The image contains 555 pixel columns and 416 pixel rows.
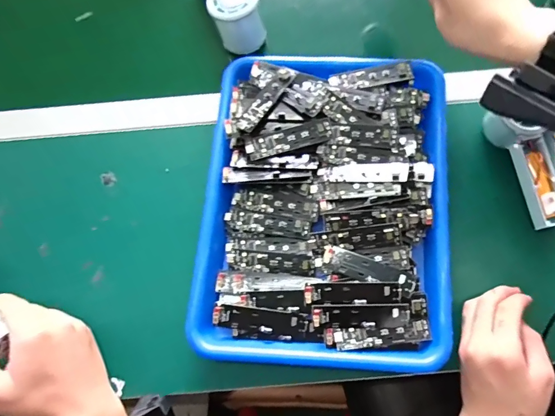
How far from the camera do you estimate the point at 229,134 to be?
1.419ft

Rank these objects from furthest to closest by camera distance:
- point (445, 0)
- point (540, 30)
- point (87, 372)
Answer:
point (87, 372), point (445, 0), point (540, 30)

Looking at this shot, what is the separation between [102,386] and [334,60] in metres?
0.419

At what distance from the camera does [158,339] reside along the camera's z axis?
44.6cm

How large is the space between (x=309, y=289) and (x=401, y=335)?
10.0 cm

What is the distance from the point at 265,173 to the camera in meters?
0.421

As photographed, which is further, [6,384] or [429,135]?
[429,135]

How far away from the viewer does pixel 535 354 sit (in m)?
0.311

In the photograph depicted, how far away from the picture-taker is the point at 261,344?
1.259 feet

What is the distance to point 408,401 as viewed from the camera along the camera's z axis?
433 millimetres

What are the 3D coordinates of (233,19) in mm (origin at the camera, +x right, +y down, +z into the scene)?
(-48, -216, 467)

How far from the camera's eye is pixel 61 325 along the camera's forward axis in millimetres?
379

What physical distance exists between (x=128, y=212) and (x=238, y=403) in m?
0.410

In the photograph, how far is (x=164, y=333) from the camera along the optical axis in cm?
45.1

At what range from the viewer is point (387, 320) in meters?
0.360

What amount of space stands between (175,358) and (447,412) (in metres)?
0.306

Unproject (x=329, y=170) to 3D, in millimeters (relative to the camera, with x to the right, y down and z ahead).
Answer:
(57, -40, 412)

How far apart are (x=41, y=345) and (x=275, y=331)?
20.0 cm

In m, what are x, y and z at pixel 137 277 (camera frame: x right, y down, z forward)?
(-0.154, 0.079, 0.461)

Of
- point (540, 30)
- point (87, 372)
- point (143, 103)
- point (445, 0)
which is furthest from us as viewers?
point (143, 103)

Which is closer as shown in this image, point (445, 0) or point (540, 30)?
point (540, 30)

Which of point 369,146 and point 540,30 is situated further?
point 369,146

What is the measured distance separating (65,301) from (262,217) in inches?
8.62
